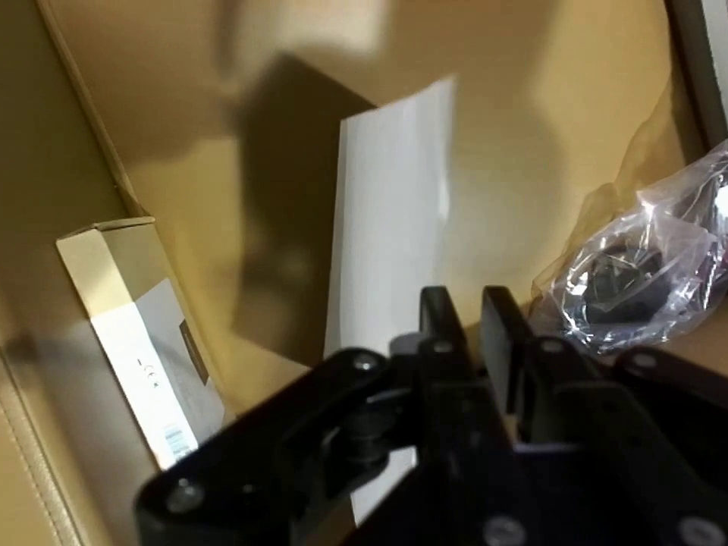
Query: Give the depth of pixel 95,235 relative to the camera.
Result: It's roughly 33.4cm from the lens.
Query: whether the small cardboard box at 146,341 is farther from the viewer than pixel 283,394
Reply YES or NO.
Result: YES
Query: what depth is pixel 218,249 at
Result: Estimated at 49.6cm.
